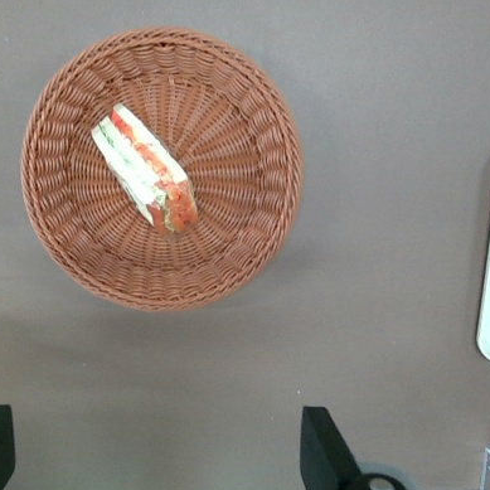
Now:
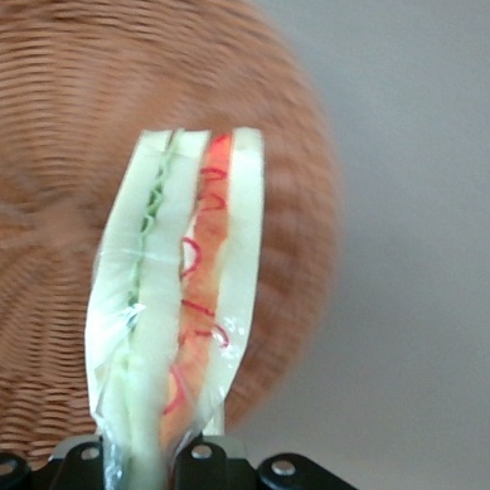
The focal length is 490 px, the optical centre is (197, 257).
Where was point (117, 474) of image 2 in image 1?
moved
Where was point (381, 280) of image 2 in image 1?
[334, 152]
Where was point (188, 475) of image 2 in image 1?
on the gripper
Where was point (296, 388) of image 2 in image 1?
[311, 228]
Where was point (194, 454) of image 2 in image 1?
on the gripper
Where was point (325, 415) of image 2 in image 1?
[333, 237]
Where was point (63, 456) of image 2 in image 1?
on the gripper
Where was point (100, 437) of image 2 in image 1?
on the gripper
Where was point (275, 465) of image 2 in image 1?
on the gripper
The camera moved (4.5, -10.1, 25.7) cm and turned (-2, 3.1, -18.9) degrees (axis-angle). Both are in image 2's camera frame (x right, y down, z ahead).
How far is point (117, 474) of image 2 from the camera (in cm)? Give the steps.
Match in image 1: it moved, so can't triangulate
Estimated depth ~ 11.5 cm
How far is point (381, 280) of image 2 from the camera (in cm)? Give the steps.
Match in image 1: (334, 152)
Lens distortion: small
Corrected for the turn = (334, 152) rotated by (2, -3.1, 18.9) degrees = (336, 181)
Shift in y = 181 - 280 = -99 px
Pixels from centre = 181 - 257 = -76 px
Depth = (focal length * move down - pixels from centre * move ahead) / shift = (490 * (-10.1) - (-76) * 25.7) / (-99) = (-4949 - (-1953.2)) / (-99) = -2995.8 / (-99) = 30.3 cm
